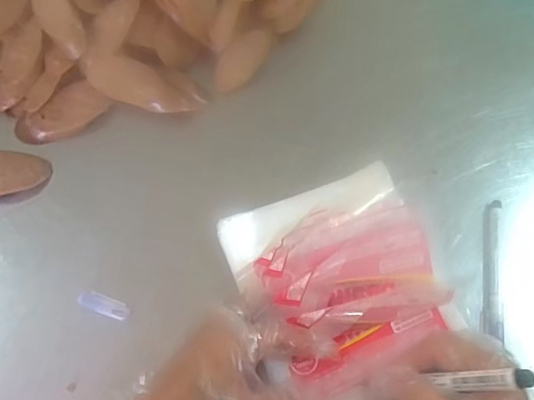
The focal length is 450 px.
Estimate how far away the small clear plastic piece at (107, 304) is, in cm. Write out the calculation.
Edges: (78, 295), (129, 316)
Real size ≈ 4.6 cm
Size in the image = sqrt((129 - 78)^2 + (316 - 295)^2) = 55 px
Distance from the camera = focal length * real size / size in the image = 450 * 4.6 / 55 = 37.6 cm
